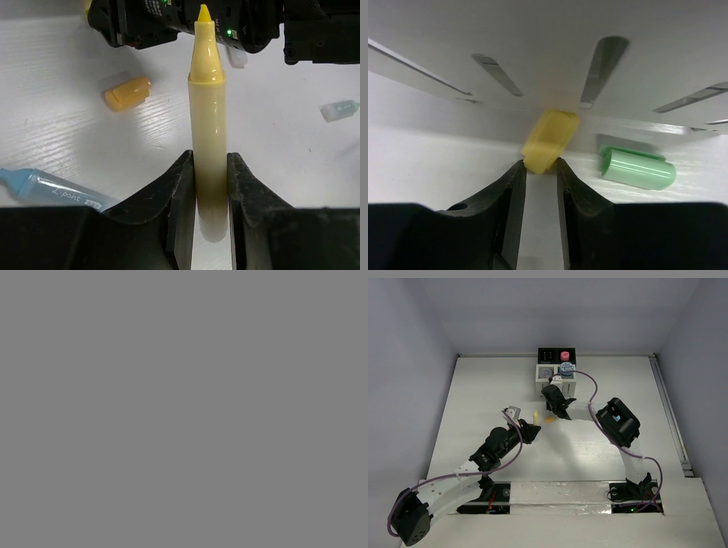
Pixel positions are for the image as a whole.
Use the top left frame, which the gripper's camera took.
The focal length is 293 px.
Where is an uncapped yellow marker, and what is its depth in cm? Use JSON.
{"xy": [207, 121], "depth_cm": 10.9}
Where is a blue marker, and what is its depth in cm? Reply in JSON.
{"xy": [51, 185], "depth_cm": 22.5}
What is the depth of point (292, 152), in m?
0.39
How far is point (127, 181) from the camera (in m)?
0.27
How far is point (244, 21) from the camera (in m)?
0.18
